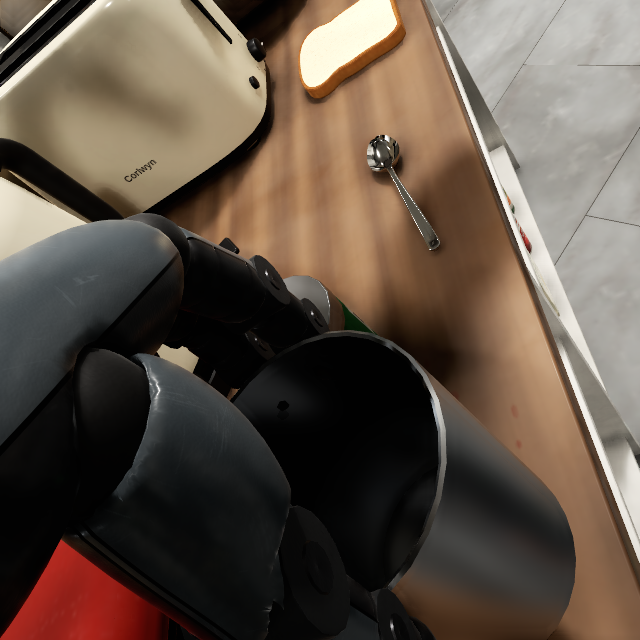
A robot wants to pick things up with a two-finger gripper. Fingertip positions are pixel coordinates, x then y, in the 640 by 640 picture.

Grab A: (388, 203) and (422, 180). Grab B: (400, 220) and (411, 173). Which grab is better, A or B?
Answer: A

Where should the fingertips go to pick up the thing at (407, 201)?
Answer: [[392, 207], [424, 186]]

